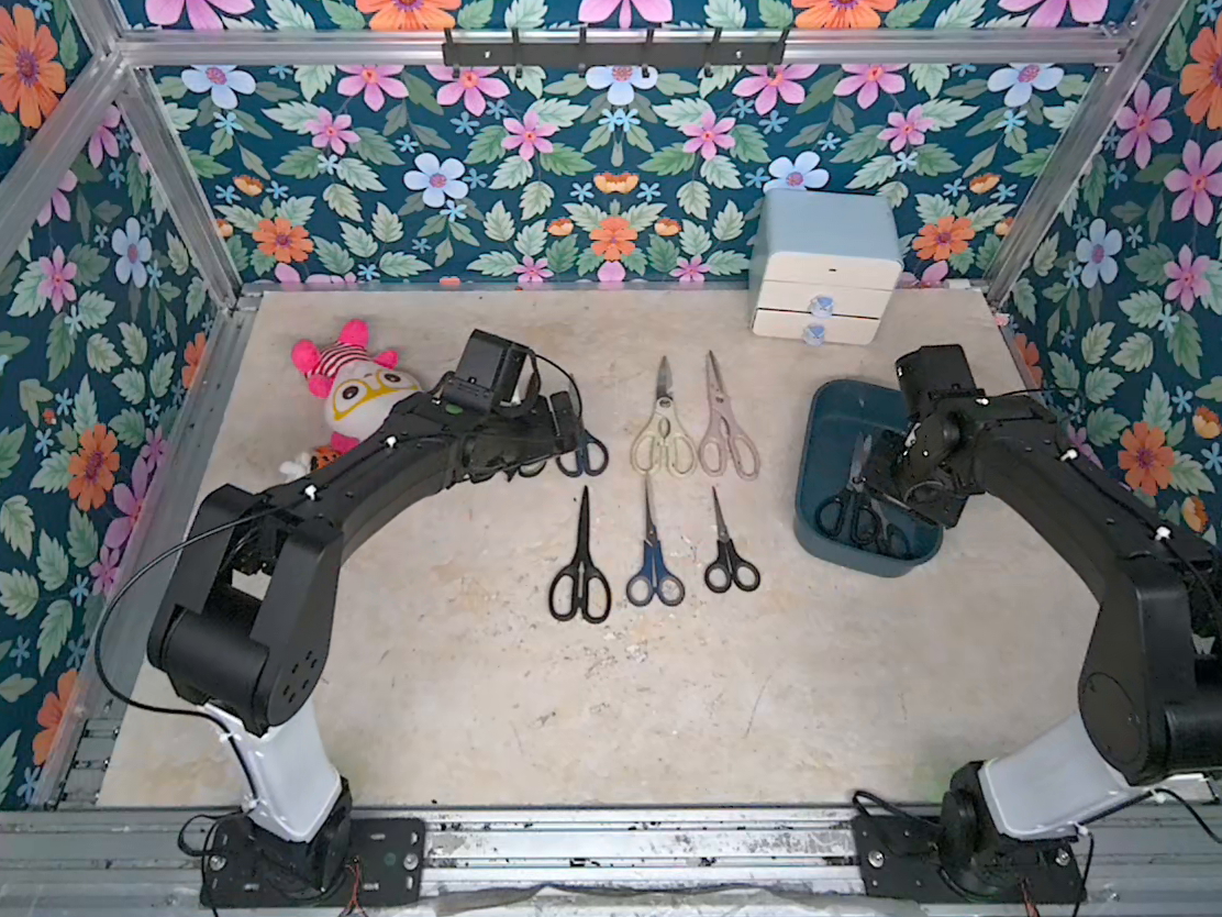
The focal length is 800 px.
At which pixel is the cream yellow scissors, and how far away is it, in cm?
(664, 441), 104.6 cm
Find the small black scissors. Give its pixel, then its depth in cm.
(728, 569), 93.7 cm
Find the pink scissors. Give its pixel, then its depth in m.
(725, 445), 1.052 m
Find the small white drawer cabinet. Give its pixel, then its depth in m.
(822, 264), 1.060 m
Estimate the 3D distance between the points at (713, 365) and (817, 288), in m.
0.175
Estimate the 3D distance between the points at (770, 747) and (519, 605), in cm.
30.3
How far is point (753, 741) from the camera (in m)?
0.825
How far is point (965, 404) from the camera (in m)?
0.671
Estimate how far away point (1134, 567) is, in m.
0.469
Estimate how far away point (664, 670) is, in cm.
86.9
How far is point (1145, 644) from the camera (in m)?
0.449
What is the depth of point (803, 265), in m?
1.067
